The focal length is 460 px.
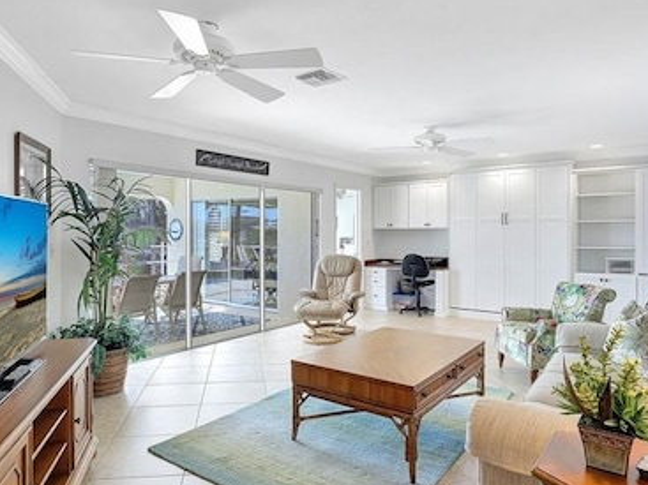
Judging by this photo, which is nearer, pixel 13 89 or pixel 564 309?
pixel 13 89

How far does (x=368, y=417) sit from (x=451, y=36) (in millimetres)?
2510

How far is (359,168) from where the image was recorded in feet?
24.8

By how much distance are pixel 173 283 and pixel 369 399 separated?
3030 millimetres

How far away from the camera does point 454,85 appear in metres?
3.46

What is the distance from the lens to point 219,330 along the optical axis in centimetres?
559

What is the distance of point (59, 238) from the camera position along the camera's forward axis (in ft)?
12.1

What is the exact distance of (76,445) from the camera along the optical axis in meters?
2.21

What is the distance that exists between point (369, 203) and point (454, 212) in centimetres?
150

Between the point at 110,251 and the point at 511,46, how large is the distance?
3.17 metres

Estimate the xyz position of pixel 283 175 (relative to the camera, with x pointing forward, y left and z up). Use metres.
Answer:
(6.16, 0.57, 0.91)

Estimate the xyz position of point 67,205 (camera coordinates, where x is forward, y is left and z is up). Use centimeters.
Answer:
(379, 220, 32)

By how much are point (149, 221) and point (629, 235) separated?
613cm

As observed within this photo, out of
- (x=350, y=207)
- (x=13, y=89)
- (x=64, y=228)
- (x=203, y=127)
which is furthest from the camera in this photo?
(x=350, y=207)

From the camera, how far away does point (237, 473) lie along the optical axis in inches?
97.1

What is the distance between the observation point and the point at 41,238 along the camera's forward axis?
2.27 m

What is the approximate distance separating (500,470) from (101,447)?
2309 millimetres

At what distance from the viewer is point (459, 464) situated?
104 inches

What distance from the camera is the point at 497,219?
6.87 meters

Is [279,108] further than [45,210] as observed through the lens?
Yes

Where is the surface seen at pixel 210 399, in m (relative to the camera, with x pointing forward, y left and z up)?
(3.56, 0.90, -1.24)

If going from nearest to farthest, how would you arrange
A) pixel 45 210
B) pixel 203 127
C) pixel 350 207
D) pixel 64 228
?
1. pixel 45 210
2. pixel 64 228
3. pixel 203 127
4. pixel 350 207

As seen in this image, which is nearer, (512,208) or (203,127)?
(203,127)
